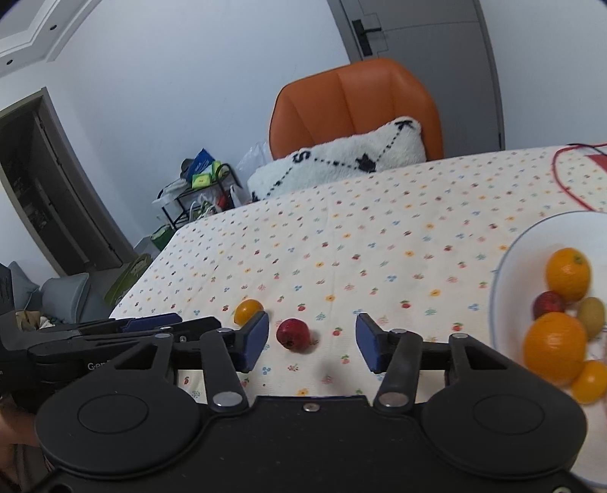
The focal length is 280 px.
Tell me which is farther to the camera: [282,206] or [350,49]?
[350,49]

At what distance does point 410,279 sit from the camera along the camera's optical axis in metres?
0.220

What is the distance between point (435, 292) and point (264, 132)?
1.769 meters

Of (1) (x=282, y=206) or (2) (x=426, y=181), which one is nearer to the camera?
(2) (x=426, y=181)

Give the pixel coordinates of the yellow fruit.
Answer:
(247, 311)

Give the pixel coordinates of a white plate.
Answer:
[505,262]

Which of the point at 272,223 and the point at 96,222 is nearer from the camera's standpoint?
the point at 272,223

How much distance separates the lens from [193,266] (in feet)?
1.197

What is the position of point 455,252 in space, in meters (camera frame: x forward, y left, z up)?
(0.226, -0.126, -0.002)

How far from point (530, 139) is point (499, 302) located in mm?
1528

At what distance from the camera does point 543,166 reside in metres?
0.270

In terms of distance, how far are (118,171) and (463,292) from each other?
2.729 m

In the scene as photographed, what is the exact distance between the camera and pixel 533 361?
0.105 m

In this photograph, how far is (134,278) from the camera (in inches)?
82.92

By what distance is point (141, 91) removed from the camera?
5.191 ft

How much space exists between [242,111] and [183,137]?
20.73 inches

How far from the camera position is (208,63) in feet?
4.753

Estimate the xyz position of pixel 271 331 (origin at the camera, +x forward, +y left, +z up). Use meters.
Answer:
(0.229, 0.033, -0.068)

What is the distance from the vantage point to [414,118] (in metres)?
0.654

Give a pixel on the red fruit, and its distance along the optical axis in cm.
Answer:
(292, 333), 19.7 cm
